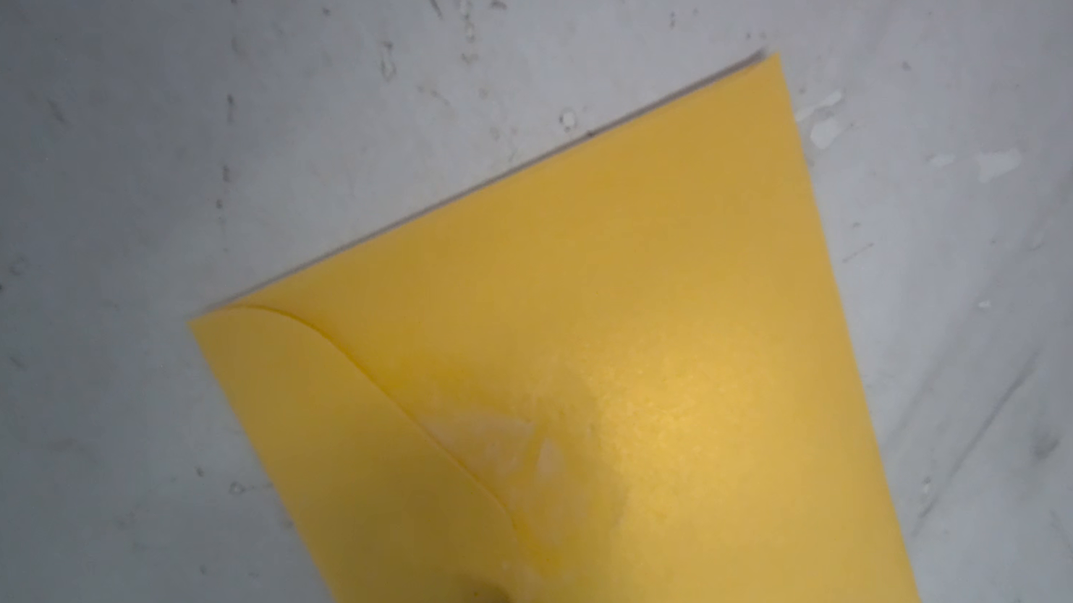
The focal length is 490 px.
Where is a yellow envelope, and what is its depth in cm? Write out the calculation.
Location: (612, 359)
Endpoints: (321, 573), (848, 333)
Apparent size = sqrt((848 - 321)**2 + (573 - 333)**2) = 579 px
Real size ~ 11.0 cm
Depth = focal length * real size / apparent size = 490 * 11.0 / 579 = 9.3 cm
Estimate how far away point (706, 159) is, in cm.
8.7
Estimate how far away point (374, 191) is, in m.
0.084
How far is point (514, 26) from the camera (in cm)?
8.2
